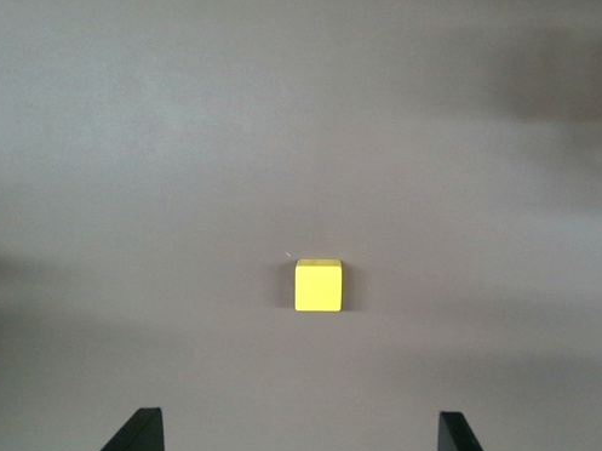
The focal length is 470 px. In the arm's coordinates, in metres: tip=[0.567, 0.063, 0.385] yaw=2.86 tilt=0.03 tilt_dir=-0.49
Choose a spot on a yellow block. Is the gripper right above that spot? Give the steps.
Yellow block: at (317, 275)
Spot straight below the gripper: (333, 274)
Error right in the image ≈ -0.016 m
Error up in the image ≈ -0.002 m
Image right, in the arm's axes = (cos(yaw), sin(yaw)) = (cos(2.86), sin(2.86)) = (-0.961, 0.278)
Image up, in the arm's axes = (-sin(yaw), cos(yaw)) = (-0.278, -0.961)
Move = error right · image right + error up · image up = -0.016 · (-0.961, 0.278) + (-0.002) · (-0.278, -0.961) = (0.016, -0.003) m
New position = tip + move = (0.567, 0.063) + (0.016, -0.003) = (0.583, 0.060) m
Length of the move = √(0.016² + (-0.003)²) = 0.016 m
Lined up (within 0.02 m)? 0.016 < 0.02, so yes
